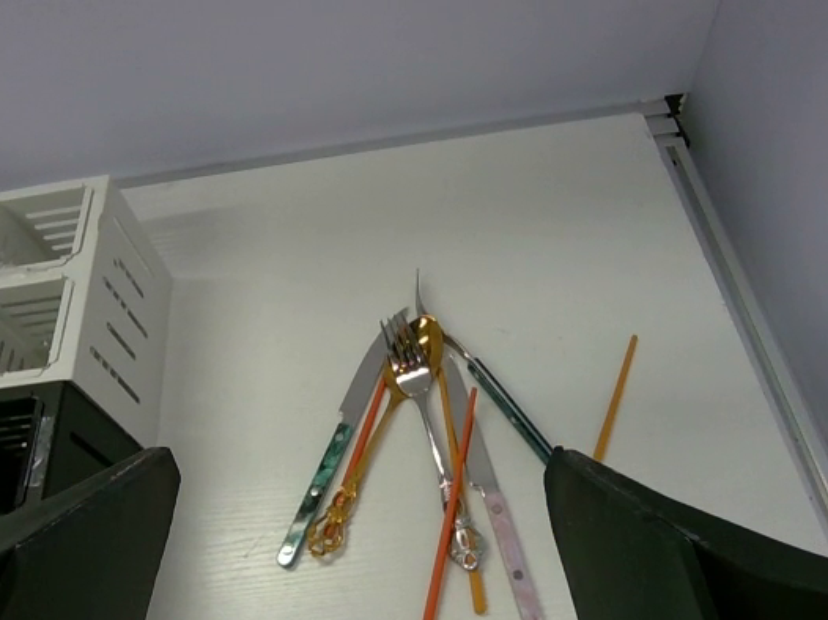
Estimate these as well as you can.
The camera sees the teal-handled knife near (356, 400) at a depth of four hundred ninety millimetres.
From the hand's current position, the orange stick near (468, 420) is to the right.
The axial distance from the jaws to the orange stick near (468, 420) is one hundred ninety-seven millimetres.
